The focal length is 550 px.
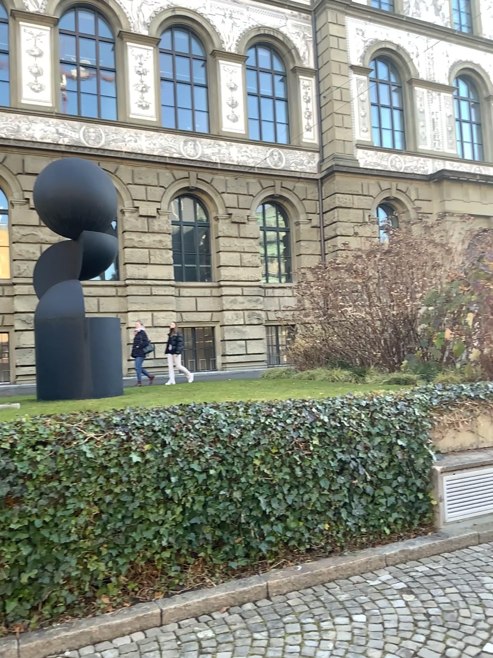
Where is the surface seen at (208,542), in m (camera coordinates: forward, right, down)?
(3.80, -0.26, 1.53)

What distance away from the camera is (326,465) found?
14.1 feet

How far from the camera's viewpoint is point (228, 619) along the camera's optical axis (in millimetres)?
3301

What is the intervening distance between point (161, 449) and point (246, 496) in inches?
28.4

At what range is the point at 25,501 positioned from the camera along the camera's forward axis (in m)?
3.33

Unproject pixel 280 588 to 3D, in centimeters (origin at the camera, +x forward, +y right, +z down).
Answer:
(363, 23, 177)

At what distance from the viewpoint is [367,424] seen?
459cm

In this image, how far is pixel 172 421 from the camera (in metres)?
3.94

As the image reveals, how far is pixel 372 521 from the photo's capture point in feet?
14.4

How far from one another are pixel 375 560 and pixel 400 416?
1.21m

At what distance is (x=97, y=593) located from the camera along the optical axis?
11.4 ft

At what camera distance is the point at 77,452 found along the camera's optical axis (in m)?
3.52

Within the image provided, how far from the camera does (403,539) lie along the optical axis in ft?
14.3

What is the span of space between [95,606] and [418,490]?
2.72 meters

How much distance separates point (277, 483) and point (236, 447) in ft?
1.40

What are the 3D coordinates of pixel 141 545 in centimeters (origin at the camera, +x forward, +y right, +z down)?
(359, -69, 147)

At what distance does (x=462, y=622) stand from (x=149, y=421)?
2310 millimetres
